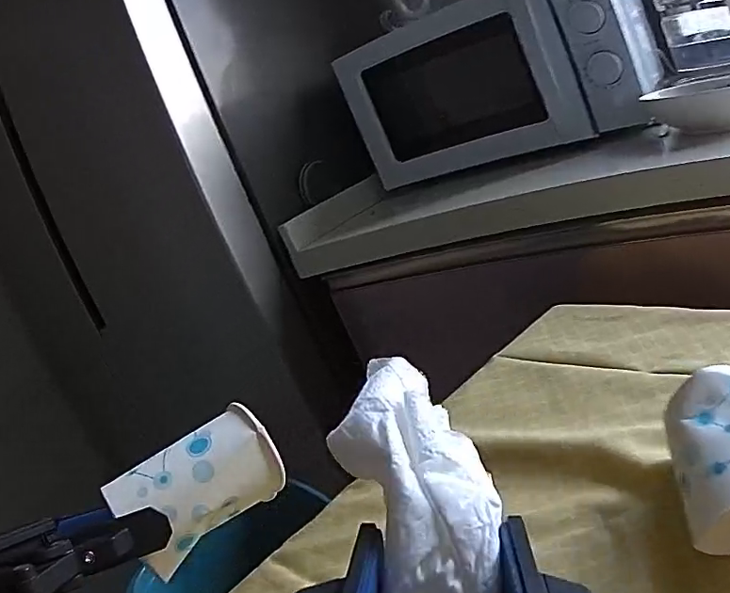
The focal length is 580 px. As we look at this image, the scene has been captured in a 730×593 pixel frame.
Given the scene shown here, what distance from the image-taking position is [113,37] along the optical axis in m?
0.730

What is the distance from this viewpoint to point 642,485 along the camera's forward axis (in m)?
0.257

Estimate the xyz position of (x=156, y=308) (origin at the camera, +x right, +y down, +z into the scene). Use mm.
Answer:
(-360, 10, 958)

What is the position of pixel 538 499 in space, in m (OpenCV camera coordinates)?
(0.092, 0.108, 0.286)

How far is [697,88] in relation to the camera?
1.952 ft

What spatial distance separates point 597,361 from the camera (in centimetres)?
38.6

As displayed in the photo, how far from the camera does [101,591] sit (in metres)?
1.377

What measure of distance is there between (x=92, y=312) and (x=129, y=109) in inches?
19.53

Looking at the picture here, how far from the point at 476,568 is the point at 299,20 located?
1.033 meters

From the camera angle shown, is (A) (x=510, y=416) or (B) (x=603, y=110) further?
(B) (x=603, y=110)

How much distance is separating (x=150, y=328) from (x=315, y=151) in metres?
0.425

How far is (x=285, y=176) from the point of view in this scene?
883 millimetres

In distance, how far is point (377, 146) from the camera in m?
0.937

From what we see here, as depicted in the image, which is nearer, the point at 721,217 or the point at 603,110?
the point at 721,217

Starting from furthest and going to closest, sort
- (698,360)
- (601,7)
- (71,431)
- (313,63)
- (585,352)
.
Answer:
(71,431)
(313,63)
(601,7)
(585,352)
(698,360)

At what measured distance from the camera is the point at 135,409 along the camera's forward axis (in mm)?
1202

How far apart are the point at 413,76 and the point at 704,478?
30.24 inches

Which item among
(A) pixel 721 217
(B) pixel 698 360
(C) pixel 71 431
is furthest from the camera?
(C) pixel 71 431

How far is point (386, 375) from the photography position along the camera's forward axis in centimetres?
13.6

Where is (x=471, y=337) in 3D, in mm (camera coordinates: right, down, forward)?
(138, 52, 742)

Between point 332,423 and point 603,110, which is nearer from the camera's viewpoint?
point 603,110

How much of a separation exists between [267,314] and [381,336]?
0.167m

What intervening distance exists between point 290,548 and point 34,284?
3.858 feet
